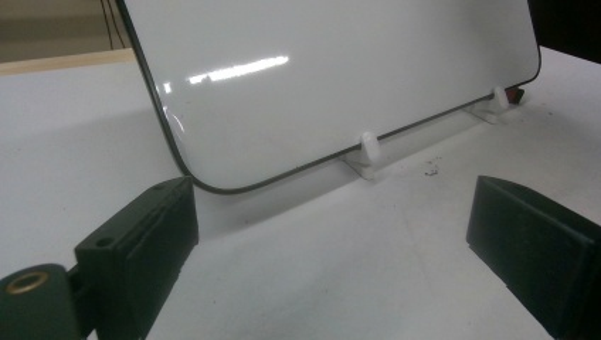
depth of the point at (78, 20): 108.6 cm
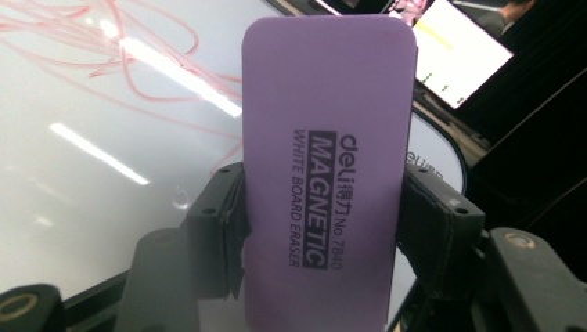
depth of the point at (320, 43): 8.0 cm
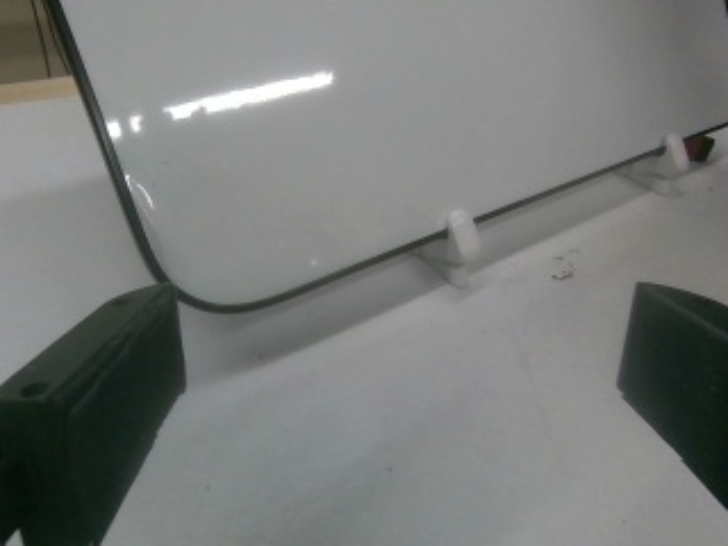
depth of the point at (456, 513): 15.6 cm
